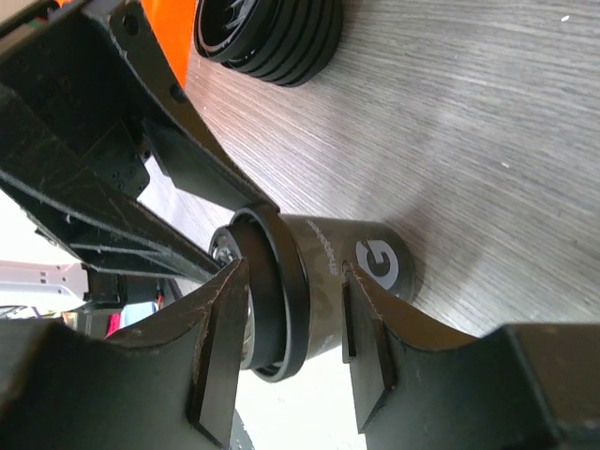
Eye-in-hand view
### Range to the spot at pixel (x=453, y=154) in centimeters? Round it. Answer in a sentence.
The depth is 20 cm.

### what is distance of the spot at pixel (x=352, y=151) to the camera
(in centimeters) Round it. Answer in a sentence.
It's roughly 26 cm from the lens.

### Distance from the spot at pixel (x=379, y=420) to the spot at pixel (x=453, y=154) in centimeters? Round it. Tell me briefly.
Just about 16 cm.

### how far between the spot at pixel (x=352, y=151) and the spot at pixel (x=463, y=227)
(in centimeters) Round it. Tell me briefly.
Somewhere around 10 cm.

